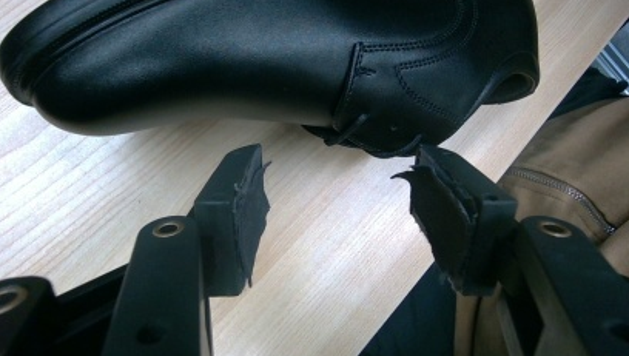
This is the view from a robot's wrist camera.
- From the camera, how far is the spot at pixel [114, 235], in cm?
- 20.1 centimeters
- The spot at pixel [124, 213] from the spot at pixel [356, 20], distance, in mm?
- 172 millimeters
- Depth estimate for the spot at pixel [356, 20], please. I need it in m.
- 0.132 meters
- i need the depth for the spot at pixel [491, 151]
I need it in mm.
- 255 millimeters
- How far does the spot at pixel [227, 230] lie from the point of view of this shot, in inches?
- 3.1 inches
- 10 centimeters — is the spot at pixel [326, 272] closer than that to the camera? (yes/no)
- no
